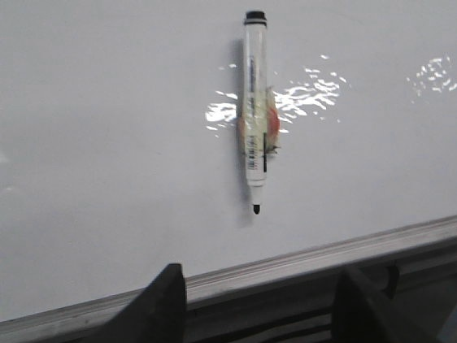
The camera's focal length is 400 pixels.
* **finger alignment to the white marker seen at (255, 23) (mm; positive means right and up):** (0, 74)
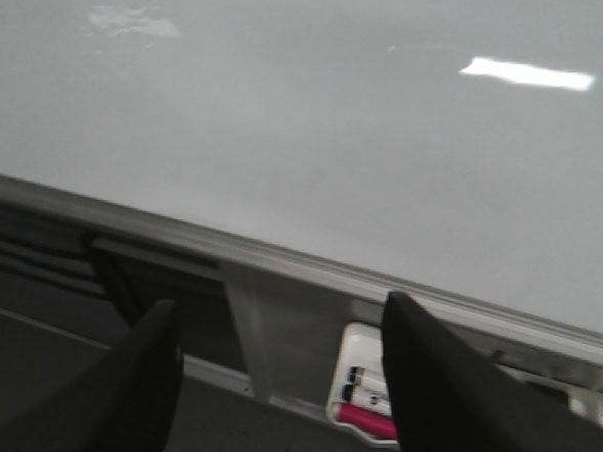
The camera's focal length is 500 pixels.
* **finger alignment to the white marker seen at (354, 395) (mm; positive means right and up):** (60, -217)
